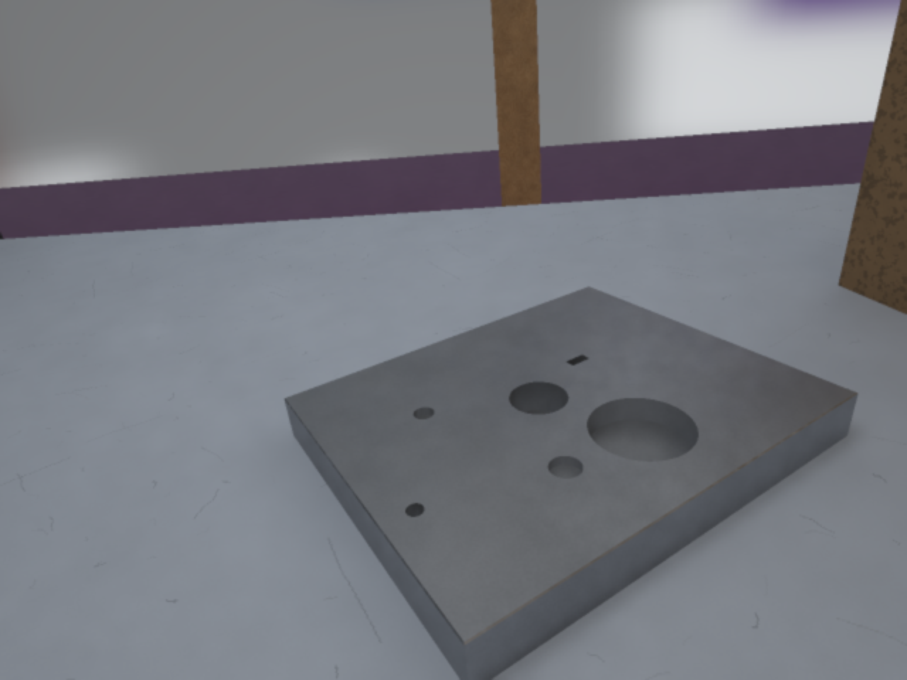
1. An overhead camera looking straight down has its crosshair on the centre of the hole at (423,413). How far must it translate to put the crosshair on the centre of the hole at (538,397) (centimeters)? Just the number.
4.7
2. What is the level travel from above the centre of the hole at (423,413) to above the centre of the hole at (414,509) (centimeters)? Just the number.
5.5
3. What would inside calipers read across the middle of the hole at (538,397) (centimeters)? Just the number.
2.4
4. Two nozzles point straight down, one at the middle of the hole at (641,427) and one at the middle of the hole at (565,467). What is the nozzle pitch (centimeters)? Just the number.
3.7
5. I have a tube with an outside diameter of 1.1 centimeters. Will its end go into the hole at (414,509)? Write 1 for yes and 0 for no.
0
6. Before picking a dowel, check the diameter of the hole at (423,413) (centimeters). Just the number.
0.9
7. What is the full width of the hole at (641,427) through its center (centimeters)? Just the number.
4.0
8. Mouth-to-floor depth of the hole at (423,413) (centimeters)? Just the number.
0.4
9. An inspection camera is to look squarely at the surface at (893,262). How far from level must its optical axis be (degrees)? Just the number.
0
